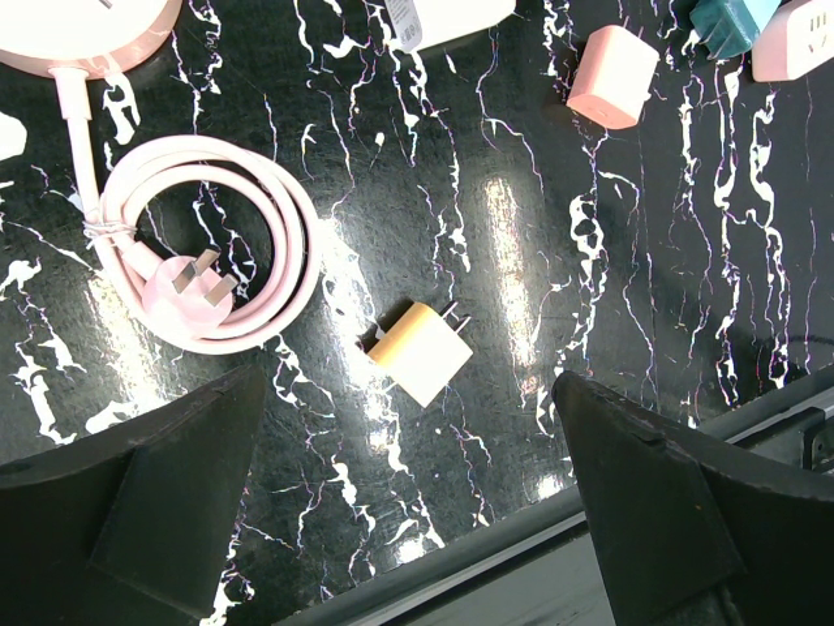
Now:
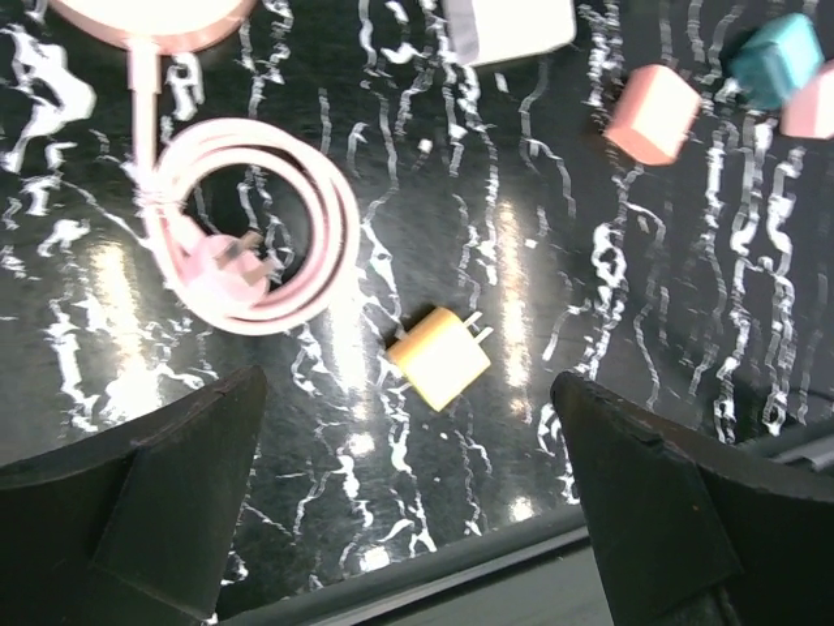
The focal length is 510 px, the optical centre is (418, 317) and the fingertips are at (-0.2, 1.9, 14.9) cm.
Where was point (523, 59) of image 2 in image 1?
[468, 36]
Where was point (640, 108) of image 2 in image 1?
[598, 73]
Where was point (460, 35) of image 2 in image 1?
[400, 21]
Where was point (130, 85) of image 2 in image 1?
[64, 114]
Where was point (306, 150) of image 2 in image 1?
[255, 159]
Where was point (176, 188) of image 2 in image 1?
[125, 214]
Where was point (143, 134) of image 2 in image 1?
[83, 164]
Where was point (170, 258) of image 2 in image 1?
[128, 287]
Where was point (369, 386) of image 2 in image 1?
[353, 391]
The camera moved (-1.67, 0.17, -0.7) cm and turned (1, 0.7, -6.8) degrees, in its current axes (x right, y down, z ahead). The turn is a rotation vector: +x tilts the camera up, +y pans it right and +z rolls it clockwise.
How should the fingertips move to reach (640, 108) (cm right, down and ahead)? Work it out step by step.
Same point in image 1: (598, 73)
Lens distortion: small
With the camera's turn undone = (598, 73) rotated by (-1, -0.7, 6.8) degrees = (616, 107)
Disparity in x = 616 − 640 = -24 px
Pixels from centre = 616 − 418 = 198 px
Depth = (focal length × move right − pixels from centre × move ahead) ÷ disparity = (510 × (-1.67) − 198 × (-0.7)) ÷ (-24) = (-851.7 − (-138.6)) ÷ (-24) = -713.1 ÷ (-24) = 29.7 cm
Right of the camera ≈ 13.1 cm
Down from the camera ≈ -12.3 cm
From the fingertips = (right, down, depth) − fingertips = (13.1, -12.3, 29.7) − (-0.2, 1.9, 14.9) = (13.3, -14.2, 14.8) cm
Between the fingers? no
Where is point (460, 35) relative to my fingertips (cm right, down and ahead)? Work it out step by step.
Same point in image 1: (400, 21)
Lens distortion: small
With the camera's turn undone = (400, 21) rotated by (-1, -0.7, 6.8) degrees = (428, 32)
Disparity in x = 428 − 460 = -32 px
Pixels from centre = 428 − 418 = 10 px
Depth = (focal length × move right − pixels from centre × move ahead) ÷ disparity = (510 × (-1.67) − 10 × (-0.7)) ÷ (-32) = (-851.7 − (-7)) ÷ (-32) = -844.7 ÷ (-32) = 26.4 cm
Right of the camera = (x − centre x) × depth ÷ focal length = (460 − 418) × 26.4 ÷ 510 = 2.2 cm
Down from the camera = (y − centre y) × depth ÷ focal length = (35 − 317) × 26.4 ÷ 510 = -14.6 cm
From the fingertips = (right, down, depth) − fingertips = (2.2, -14.6, 26.4) − (-0.2, 1.9, 14.9) = (2.4, -16.5, 11.5) cm
Between the fingers? no
